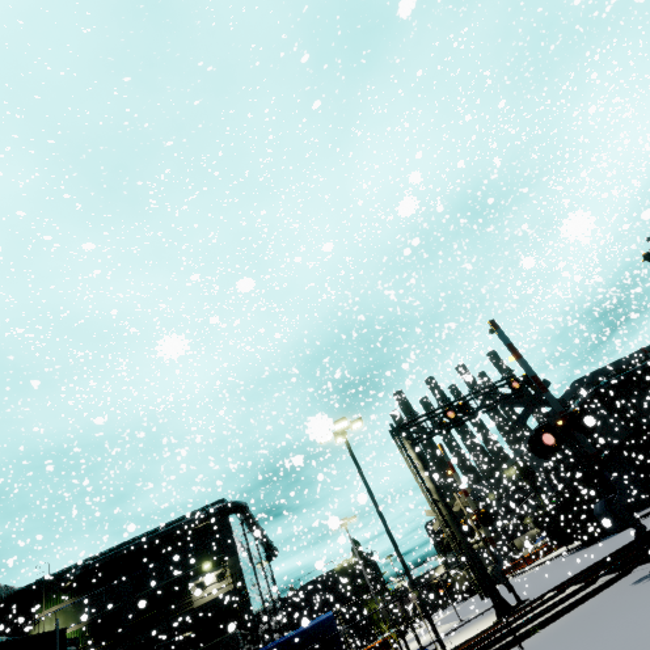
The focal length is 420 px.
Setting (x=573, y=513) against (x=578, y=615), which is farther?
(x=573, y=513)

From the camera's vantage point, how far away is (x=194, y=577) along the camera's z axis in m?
33.7

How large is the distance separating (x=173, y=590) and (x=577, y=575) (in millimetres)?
28670

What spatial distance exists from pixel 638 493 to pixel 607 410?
826 centimetres

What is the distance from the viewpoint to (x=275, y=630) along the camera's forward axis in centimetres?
4169

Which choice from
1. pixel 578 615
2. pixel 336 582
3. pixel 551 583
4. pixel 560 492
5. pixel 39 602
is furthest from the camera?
pixel 336 582

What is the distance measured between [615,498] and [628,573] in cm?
283

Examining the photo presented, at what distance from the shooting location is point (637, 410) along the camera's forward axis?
123 feet

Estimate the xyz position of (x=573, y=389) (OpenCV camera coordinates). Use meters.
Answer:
(23.06, 5.91, 39.12)

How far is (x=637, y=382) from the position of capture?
39.2 m

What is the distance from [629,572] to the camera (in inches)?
460

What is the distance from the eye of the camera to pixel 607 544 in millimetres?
28384

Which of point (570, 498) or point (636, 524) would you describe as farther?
point (570, 498)

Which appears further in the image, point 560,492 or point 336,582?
point 336,582

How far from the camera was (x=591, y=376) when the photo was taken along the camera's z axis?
38.7m

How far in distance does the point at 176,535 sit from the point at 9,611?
12.2m

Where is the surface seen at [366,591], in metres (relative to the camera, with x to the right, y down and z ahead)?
(6.69, 42.63, 70.14)

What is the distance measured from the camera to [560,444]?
11.5 metres

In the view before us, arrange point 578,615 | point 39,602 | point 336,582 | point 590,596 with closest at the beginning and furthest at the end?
1. point 578,615
2. point 590,596
3. point 39,602
4. point 336,582

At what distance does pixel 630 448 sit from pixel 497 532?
5203 centimetres

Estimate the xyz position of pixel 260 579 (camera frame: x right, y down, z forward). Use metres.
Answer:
(-6.35, 24.94, 42.97)

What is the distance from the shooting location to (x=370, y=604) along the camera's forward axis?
226ft

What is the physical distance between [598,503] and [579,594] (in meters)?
4.28
